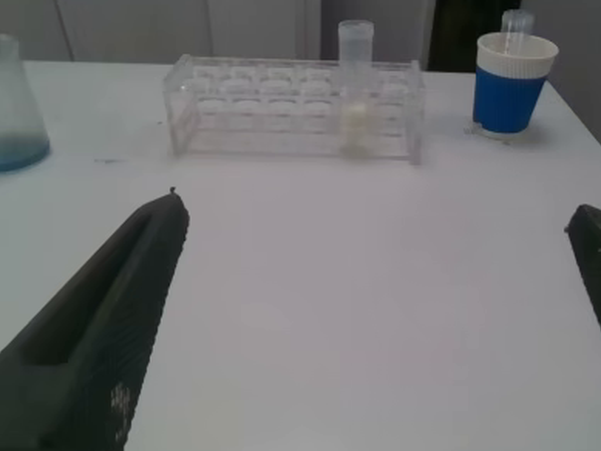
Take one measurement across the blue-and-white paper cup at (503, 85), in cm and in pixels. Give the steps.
True size ~ 6.3 cm
Endpoints: (476, 83), (541, 88)
Apparent size = sqrt((541 - 476)**2 + (88 - 83)**2) = 65 px
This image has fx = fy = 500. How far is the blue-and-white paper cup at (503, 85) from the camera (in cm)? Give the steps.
Distance from the camera = focal length * true size / apparent size = 500 * 6.3 / 65 = 48.5 cm
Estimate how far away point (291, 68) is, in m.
0.50
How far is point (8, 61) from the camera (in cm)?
41.9
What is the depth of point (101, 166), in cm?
47.3
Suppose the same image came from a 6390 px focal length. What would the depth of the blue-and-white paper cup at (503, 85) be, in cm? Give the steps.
Distance from the camera = focal length * true size / apparent size = 6390 * 6.3 / 65 = 619.3 cm
